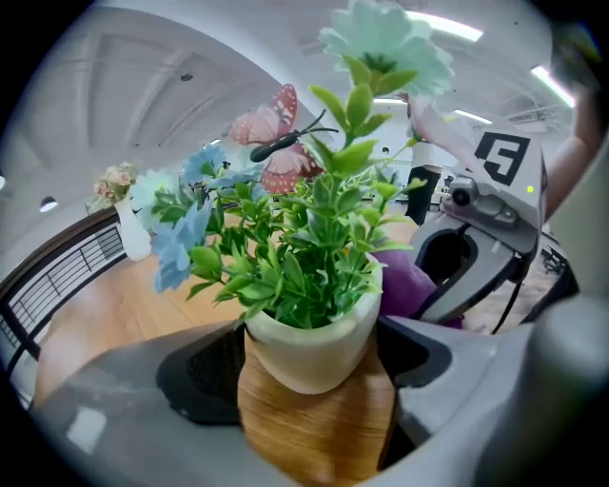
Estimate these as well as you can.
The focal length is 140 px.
<question>How far from the camera would you say point (187, 283) is?
1) 10.1 cm
2) 46.1 cm
3) 98.8 cm
4) 21.5 cm</question>
<answer>4)</answer>
<question>distance camera point (351, 275)
1) 8.8 cm
2) 18.2 cm</question>
<answer>1)</answer>
<question>Straight-line distance, point (186, 288) to point (187, 283)? Measure in centimeters.</question>
<answer>1.6 cm</answer>
<question>What depth does the camera see point (421, 236) at?
1) 8.3 cm
2) 13.1 cm</question>
<answer>2)</answer>
<question>Point (318, 307) closer than point (197, 301)?
1) No
2) Yes</question>
<answer>2)</answer>
<question>Could you check if point (308, 309) is closer to the camera than 5 cm?
1) No
2) Yes</question>
<answer>1)</answer>
<question>please estimate depth for point (186, 288)
1) 20.3 cm
2) 14.4 cm
3) 10.2 cm</question>
<answer>1)</answer>
